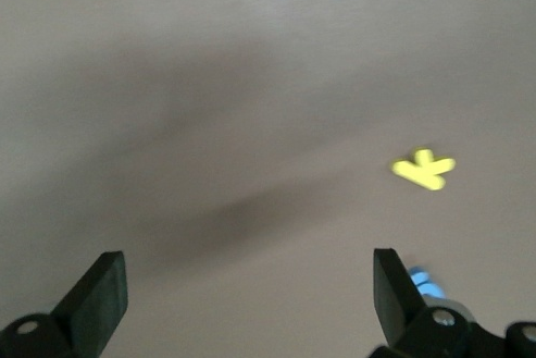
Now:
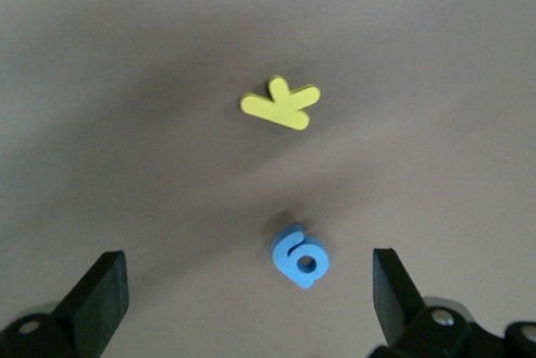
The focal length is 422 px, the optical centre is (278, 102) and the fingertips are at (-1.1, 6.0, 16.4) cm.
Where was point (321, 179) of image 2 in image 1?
[445, 229]
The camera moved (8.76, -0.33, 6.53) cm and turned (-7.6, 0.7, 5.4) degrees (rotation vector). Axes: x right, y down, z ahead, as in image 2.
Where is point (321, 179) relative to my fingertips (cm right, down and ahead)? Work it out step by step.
Same point in image 1: (445, 229)
Lens distortion: small
Without the rotation = (445, 229) rotated by (7.6, -0.7, -5.4) degrees = (443, 154)
Disparity in x = 443 - 321 = 122 px
Pixels from centre = 443 - 278 = 165 px
Depth = (focal length * move right - pixels from centre * move ahead) / disparity = (422 * 8.76 - 165 * 6.53) / 122 = (3696.72 - 1077.45) / 122 = 2619.27 / 122 = 21.5 cm
Right of the camera = (x - centre x) * depth / focal length = (321 - 278) * 21.5 / 422 = 2.2 cm
Down from the camera = (y - centre y) * depth / focal length = (179 - 102) * 21.5 / 422 = 3.9 cm
From the fingertips = (right, down, depth) - fingertips = (2.2, 3.9, 21.5) - (-1.1, 6.0, 16.4) = (3.3, -2.1, 5.1) cm
Would closing now pinch that exact spot? no
